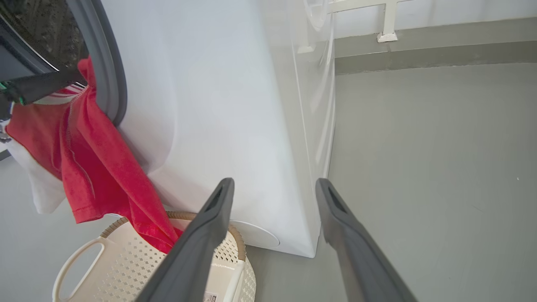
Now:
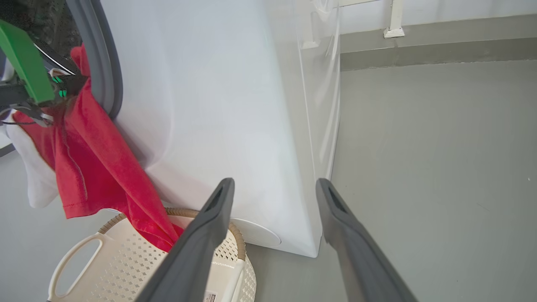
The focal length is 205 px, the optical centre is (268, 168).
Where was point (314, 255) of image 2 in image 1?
[312, 255]
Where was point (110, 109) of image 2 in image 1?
[114, 117]
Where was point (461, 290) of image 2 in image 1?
[455, 287]
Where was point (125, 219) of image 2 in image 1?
[126, 222]
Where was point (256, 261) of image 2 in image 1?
[255, 262]
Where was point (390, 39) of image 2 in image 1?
[383, 44]
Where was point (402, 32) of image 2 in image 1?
[395, 37]
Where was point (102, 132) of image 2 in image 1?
[106, 138]
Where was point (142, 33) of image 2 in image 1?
[148, 46]
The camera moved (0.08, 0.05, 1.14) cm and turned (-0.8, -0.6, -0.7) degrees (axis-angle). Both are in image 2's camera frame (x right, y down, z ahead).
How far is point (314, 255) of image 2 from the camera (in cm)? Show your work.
Match in image 1: (312, 255)
Lens distortion: small
Without the rotation = (312, 255) rotated by (0.8, 0.6, 0.7) degrees = (313, 252)
Disparity in y = 252 − 255 = -3 px, too small to triangulate
Depth ≈ 36.5 cm
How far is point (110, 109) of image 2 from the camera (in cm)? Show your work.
Match in image 1: (114, 117)
Lens distortion: small
Without the rotation = (114, 117) rotated by (0.8, 0.6, 0.7) degrees = (117, 112)
Disparity in x = 117 − 110 = 7 px, too small to triangulate
Depth ≈ 24.0 cm
